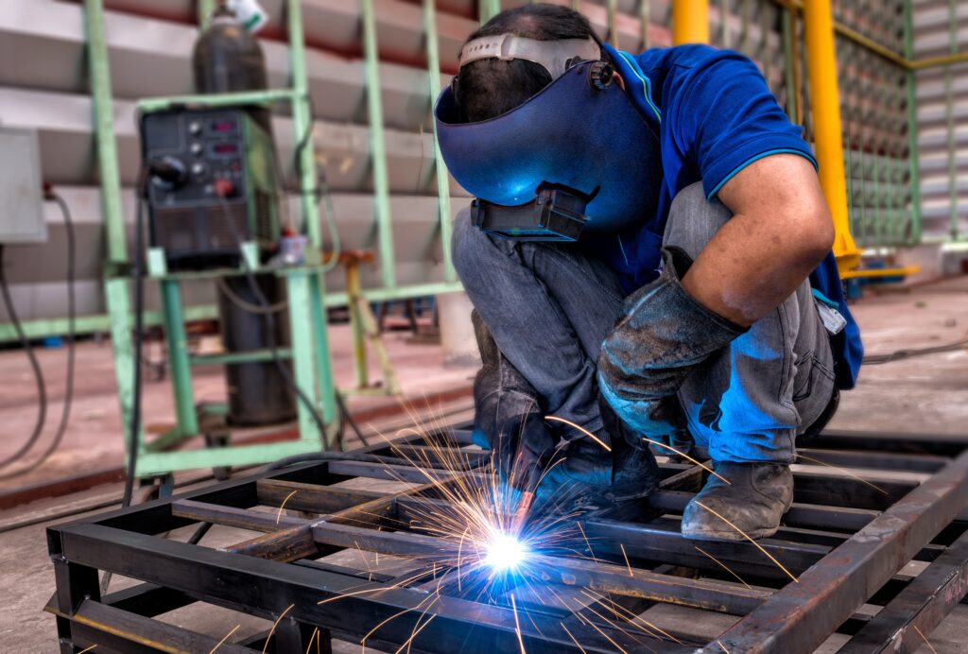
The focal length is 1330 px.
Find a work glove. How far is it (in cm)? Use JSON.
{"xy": [658, 352], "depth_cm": 186.1}
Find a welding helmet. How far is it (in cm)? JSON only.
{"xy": [553, 148], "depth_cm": 185.6}
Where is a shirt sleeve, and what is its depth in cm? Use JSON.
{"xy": [730, 120], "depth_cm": 184.9}
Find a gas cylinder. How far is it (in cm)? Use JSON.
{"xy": [235, 297], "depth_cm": 409.3}
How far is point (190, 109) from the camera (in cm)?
358.1
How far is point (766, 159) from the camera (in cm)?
179.2
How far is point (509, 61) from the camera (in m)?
1.87
